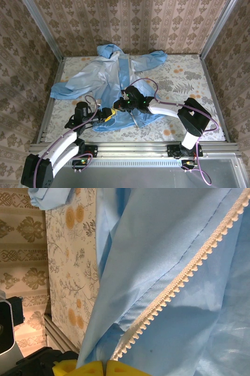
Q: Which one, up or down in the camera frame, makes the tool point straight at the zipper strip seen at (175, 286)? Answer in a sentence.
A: In the wrist camera image, pointing straight at the zipper strip seen at (175, 286) requires the gripper to move up.
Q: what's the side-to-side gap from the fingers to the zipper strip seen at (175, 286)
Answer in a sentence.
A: Lining my fingers up with the zipper strip seen at (175, 286) takes a sideways move of 4.1 centimetres right.
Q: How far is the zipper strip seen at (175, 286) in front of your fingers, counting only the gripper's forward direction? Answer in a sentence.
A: Depth-wise, along the approach, the zipper strip seen at (175, 286) lies in front of the fingers by 2.8 centimetres.
